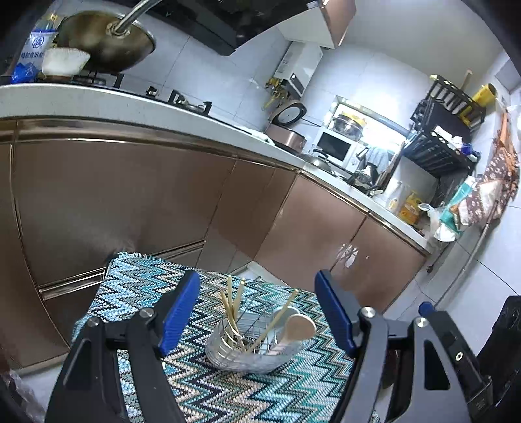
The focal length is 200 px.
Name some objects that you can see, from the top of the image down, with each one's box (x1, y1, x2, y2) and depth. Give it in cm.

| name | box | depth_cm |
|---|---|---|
| white water heater | [274, 41, 323, 99] | 115.4 |
| rice cooker | [265, 100, 307, 153] | 143.4 |
| white microwave | [313, 127, 364, 172] | 141.9 |
| wooden chopstick | [233, 278, 245, 320] | 23.2 |
| wire utensil basket | [205, 309, 306, 374] | 24.0 |
| wooden spoon | [266, 314, 316, 355] | 27.2 |

